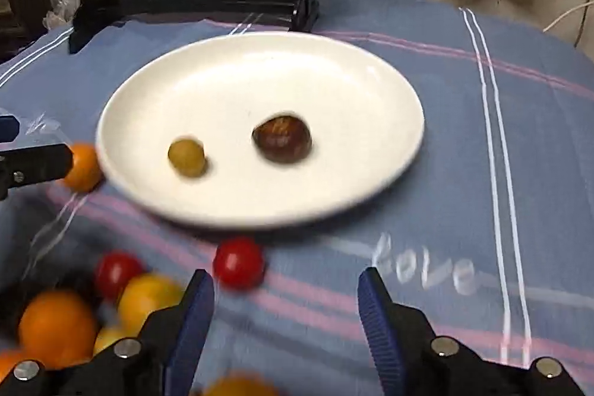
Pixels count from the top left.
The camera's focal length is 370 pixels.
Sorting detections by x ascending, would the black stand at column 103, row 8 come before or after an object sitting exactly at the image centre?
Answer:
Before
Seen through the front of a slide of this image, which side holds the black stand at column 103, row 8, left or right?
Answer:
Left
